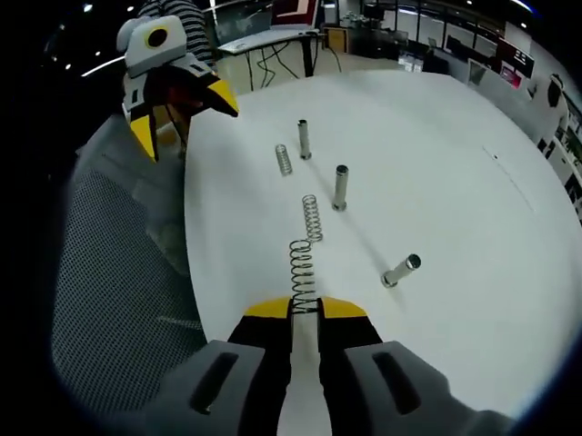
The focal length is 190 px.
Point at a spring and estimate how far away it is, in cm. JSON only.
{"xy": [306, 281], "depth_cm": 17.5}
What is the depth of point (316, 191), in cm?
23.1
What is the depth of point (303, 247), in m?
0.19
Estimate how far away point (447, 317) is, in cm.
13.0
